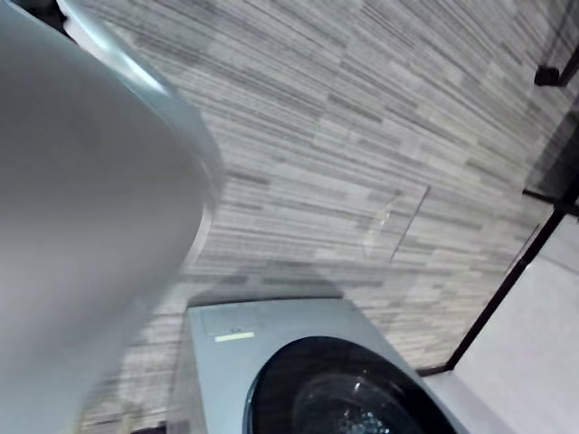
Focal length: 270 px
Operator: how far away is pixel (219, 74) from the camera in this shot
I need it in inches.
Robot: The camera is 22.0 in from pixel (219, 74).
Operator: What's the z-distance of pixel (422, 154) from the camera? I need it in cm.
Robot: Approximately 87.8 cm.
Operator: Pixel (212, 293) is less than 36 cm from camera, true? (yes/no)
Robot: No.
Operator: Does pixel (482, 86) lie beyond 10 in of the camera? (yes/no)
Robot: Yes.
